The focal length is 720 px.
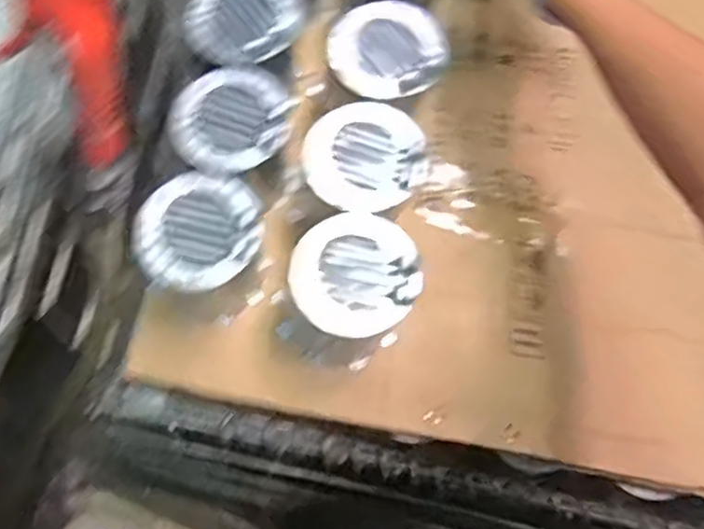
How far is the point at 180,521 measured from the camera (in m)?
0.973

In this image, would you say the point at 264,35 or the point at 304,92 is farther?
the point at 304,92

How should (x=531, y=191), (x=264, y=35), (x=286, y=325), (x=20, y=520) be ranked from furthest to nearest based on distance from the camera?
(x=20, y=520)
(x=531, y=191)
(x=286, y=325)
(x=264, y=35)

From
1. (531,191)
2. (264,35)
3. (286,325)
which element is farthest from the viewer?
(531,191)

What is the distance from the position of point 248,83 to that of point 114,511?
65.0 centimetres

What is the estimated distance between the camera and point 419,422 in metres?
0.610

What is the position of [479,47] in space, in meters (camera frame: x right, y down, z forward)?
(0.125, -0.215, 0.715)

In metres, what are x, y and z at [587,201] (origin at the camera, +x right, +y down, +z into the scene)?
(0.209, -0.058, 0.677)

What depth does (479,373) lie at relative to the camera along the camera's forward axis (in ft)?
2.072

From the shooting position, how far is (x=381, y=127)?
55.8 centimetres

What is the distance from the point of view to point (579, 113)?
0.696m

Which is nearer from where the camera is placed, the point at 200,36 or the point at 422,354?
the point at 200,36

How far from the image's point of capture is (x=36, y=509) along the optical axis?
3.074ft

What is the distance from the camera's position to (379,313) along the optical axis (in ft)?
1.692

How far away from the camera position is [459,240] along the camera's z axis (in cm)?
65.0

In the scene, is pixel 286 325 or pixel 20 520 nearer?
pixel 286 325

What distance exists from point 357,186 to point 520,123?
0.229 metres

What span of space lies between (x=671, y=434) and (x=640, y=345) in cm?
7.0

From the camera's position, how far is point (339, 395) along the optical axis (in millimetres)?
607

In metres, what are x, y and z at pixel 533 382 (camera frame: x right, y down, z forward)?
(0.147, 0.095, 0.634)

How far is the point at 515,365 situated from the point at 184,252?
29.7cm

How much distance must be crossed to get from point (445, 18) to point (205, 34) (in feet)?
0.868

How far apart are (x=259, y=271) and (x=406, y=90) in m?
0.196
